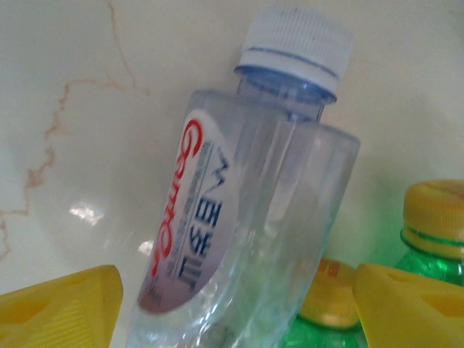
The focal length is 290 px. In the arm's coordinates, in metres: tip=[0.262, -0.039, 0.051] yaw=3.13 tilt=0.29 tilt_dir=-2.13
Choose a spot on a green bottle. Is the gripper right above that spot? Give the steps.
Green bottle: at (432, 232)
Going straight down, the gripper lands at: (237, 279)
Error right in the picture ≈ 0.068 m
Error up in the picture ≈ 0.012 m
Picture right, in the arm's axes = (cos(yaw), sin(yaw)) = (cos(3.13), sin(3.13)) = (-1.000, 0.012)
Picture up, in the arm's axes = (-sin(yaw), cos(yaw)) = (-0.012, -1.000)
Move = error right * picture right + error up * picture up = 0.068 * (-1.000, 0.012) + 0.012 * (-0.012, -1.000) = (-0.068, -0.011) m
New position = tip + move = (0.262, -0.039) + (-0.068, -0.011) = (0.194, -0.050) m
Length of the move = sqrt((-0.068)^2 + (-0.011)^2) = 0.069 m
Lined up (within 0.02 m)? 0.069 >= 0.02, so no
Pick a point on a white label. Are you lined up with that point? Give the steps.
White label: at (197, 228)
Going straight down, the gripper lands at: (237, 279)
Error right in the picture ≈ -0.012 m
Error up in the picture ≈ 0.024 m
Picture right, in the arm's axes = (cos(yaw), sin(yaw)) = (cos(3.13), sin(3.13)) = (-1.000, 0.012)
Picture up, in the arm's axes = (-sin(yaw), cos(yaw)) = (-0.012, -1.000)
Move = error right * picture right + error up * picture up = -0.012 * (-1.000, 0.012) + 0.024 * (-0.012, -1.000) = (0.012, -0.024) m
New position = tip + move = (0.262, -0.039) + (0.012, -0.024) = (0.274, -0.063) m
Length of the move = sqrt(0.012^2 + (-0.024)^2) = 0.027 m
Lined up (within 0.02 m)? 0.027 >= 0.02, so no
